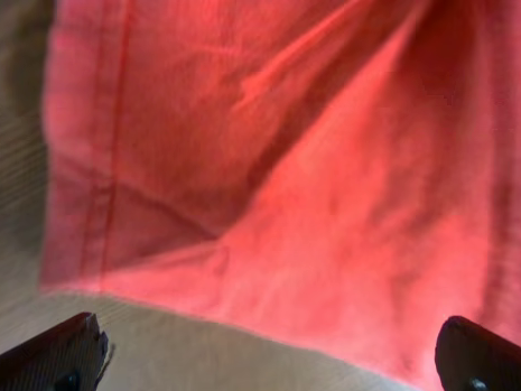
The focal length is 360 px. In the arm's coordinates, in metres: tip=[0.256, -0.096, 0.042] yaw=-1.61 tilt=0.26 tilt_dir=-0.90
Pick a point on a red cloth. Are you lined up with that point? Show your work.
Red cloth: pixel (341, 167)
Spot straight below the gripper: (244, 260)
Offset right in the image ≈ 0.038 m
Offset up in the image ≈ 0.036 m
Image right, in the arm's axes = (cos(yaw), sin(yaw)) = (cos(-1.61), sin(-1.61)) = (-0.039, -0.999)
Image up, in the arm's axes = (-sin(yaw), cos(yaw)) = (0.999, -0.039)
Move = offset right * image right + offset up * image up = 0.038 * (-0.039, -0.999) + 0.036 * (0.999, -0.039) = (0.034, -0.039) m
New position = tip + move = (0.256, -0.096) + (0.034, -0.039) = (0.290, -0.135) m
Distance to move = sqrt(0.034^2 + (-0.039)^2) = 0.052 m
Lined up (within 0.02 m)? 0.052 >= 0.02, so no
